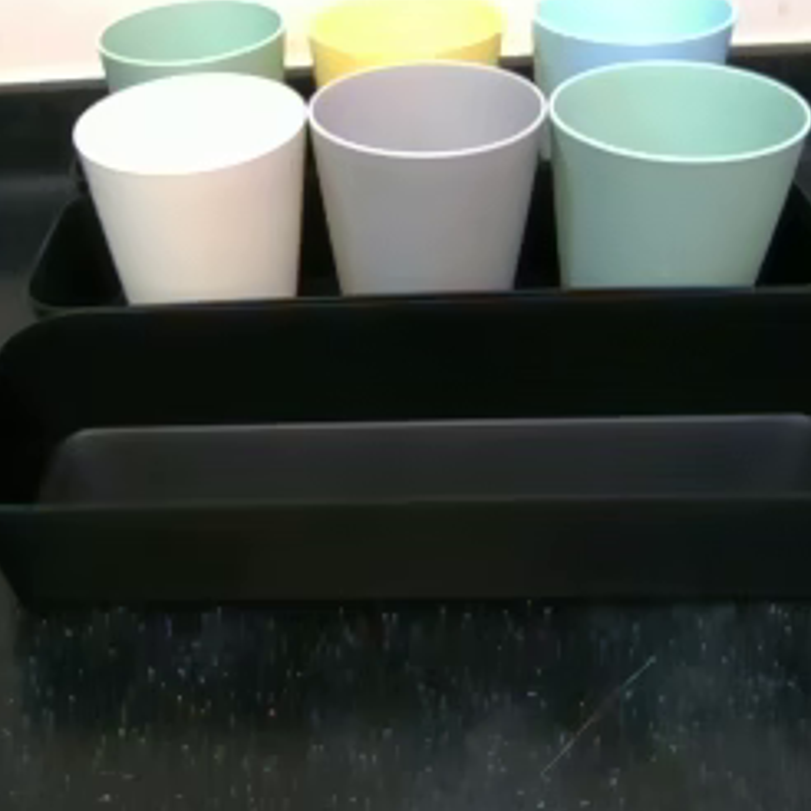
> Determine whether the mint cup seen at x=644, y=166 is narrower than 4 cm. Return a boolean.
False
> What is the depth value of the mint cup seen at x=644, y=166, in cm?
29.4
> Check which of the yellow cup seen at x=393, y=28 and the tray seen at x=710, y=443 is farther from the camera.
yellow cup
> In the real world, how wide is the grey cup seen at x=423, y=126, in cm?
6.3
